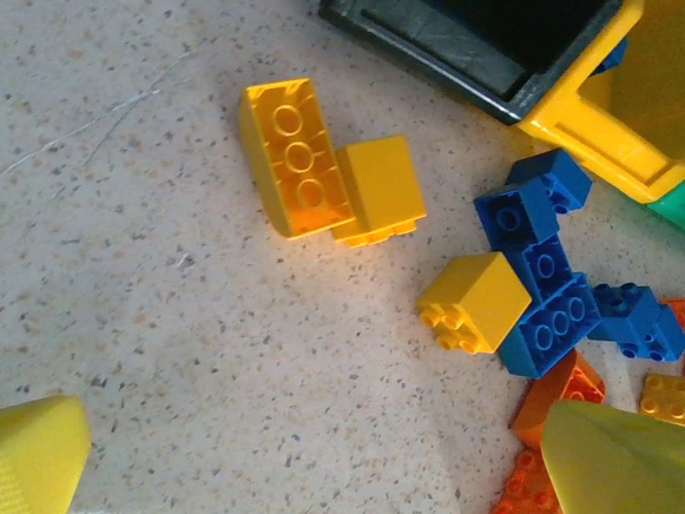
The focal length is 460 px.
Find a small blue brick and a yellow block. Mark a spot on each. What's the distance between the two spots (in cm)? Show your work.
Small blue brick: at (562, 177), depth ≈ 24.9 cm
Yellow block: at (476, 301), depth ≈ 21.3 cm
Offset across the image ≈ 8.8 cm
Depth offset = 24.9 - 21.3 = 3.6 cm
Distance = sqrt(offset across the image^2 + depth offset^2) = sqrt(8.8^2 + 3.6^2) = 9.5 cm
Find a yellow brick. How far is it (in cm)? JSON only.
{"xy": [663, 402], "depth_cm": 29.9}
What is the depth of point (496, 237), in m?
0.258
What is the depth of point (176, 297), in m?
0.185
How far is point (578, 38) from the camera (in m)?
0.210
